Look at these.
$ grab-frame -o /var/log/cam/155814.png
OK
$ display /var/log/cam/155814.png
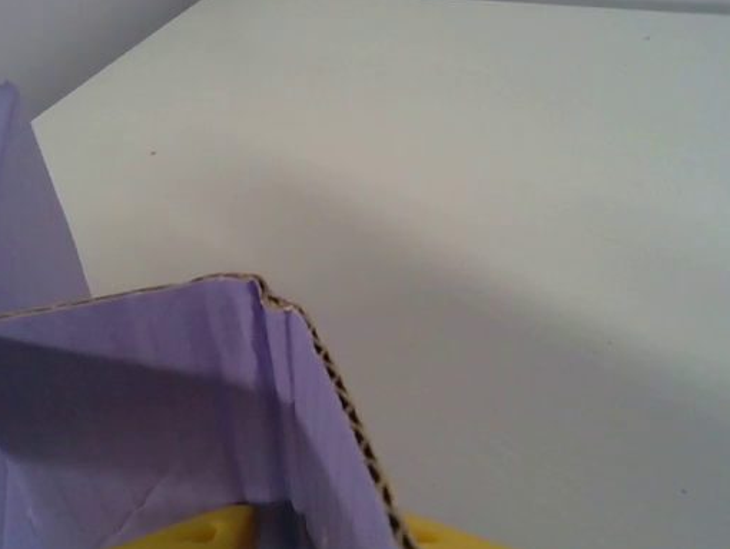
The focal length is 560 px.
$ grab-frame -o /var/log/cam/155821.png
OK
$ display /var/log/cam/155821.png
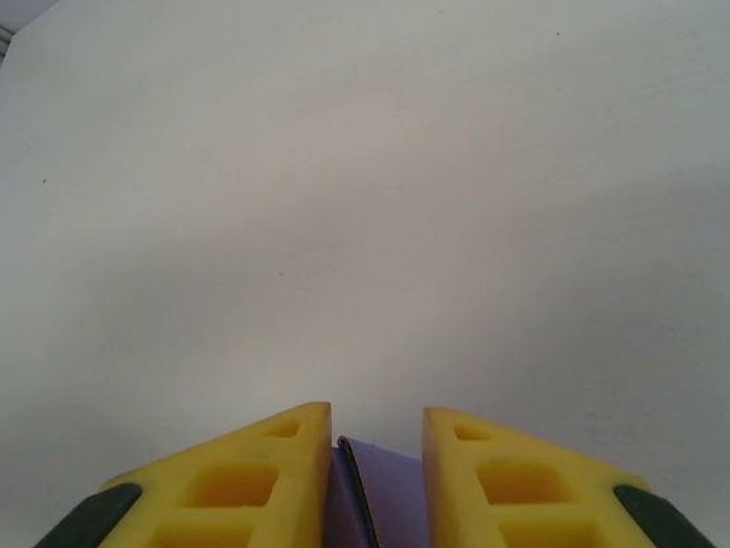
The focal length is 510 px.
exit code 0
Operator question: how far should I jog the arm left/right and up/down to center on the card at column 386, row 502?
left by 0 mm, then down by 18 mm

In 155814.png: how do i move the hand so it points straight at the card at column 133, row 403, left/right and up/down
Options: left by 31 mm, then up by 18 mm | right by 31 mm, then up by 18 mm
left by 31 mm, then up by 18 mm

